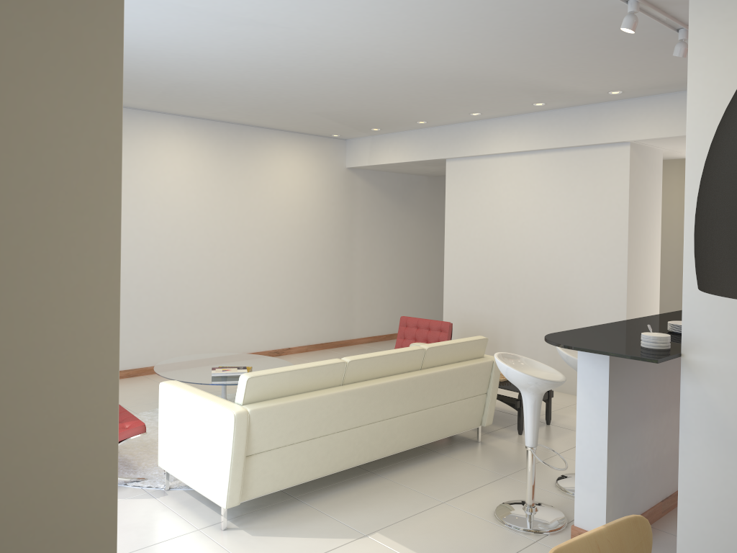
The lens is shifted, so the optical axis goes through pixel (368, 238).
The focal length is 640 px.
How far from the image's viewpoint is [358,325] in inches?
396

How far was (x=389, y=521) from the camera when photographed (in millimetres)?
3915

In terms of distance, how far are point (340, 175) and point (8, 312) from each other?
8.38 m

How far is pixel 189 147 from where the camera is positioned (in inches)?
317

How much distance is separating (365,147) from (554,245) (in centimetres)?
340

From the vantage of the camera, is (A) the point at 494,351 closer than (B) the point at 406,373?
No

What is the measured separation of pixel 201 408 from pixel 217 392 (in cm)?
320

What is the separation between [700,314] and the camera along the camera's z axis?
3.06 m

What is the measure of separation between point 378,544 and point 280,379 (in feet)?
3.60

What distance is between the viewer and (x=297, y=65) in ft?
17.9

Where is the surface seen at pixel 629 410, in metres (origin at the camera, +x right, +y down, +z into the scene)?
(1.53, 1.00, 3.73)

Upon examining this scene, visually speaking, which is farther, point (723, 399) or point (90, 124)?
point (723, 399)

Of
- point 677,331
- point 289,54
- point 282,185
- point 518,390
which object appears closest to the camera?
point 677,331

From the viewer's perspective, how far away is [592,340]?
344 centimetres

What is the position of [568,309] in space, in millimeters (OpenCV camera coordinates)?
(2246, 789, 7141)

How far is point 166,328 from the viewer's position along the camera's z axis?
788cm

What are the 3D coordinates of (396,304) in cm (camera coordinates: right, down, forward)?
(47, 109, 1064)

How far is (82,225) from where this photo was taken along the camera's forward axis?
5.12ft

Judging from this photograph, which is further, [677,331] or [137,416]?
[137,416]

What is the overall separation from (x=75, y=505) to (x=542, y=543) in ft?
9.65

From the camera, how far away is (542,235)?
7.39m

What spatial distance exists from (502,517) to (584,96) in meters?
4.30

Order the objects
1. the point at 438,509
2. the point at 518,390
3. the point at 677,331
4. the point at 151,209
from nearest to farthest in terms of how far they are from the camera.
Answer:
the point at 677,331 → the point at 438,509 → the point at 518,390 → the point at 151,209
